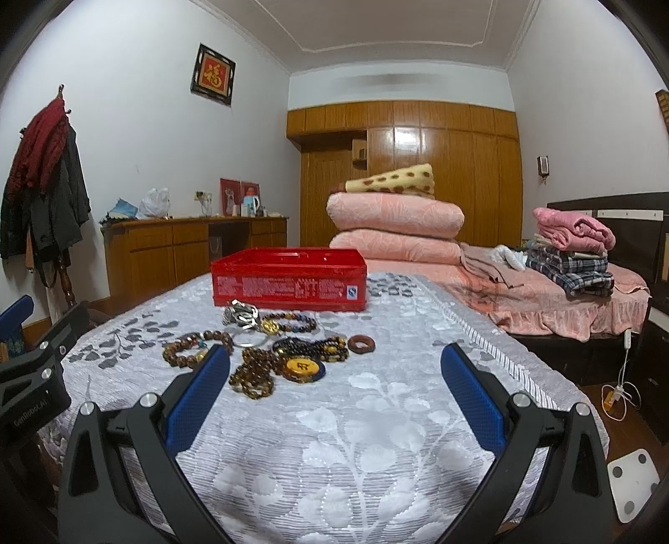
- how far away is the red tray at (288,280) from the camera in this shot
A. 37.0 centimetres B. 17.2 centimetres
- A.
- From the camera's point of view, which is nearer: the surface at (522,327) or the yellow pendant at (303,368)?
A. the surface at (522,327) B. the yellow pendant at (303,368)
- B.
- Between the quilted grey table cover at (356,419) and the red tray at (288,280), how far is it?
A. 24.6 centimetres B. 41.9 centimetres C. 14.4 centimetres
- A.
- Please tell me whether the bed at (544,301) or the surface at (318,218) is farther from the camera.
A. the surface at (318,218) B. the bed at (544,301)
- A.
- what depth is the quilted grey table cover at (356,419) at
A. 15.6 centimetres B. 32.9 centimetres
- A.
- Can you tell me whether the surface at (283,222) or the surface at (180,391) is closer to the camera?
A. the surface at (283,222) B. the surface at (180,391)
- B.
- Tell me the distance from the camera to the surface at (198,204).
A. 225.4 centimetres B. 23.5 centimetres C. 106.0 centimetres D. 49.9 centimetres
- A.
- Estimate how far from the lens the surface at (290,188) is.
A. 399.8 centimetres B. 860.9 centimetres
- A.
